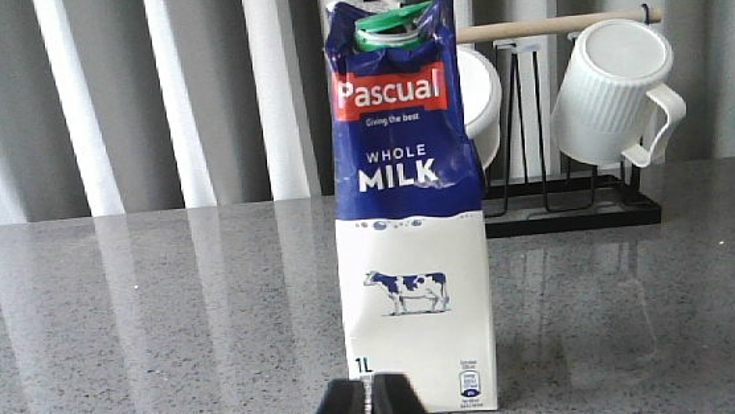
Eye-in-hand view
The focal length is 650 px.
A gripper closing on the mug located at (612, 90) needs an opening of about 9.7 centimetres.
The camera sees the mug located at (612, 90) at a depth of 51.0 centimetres.
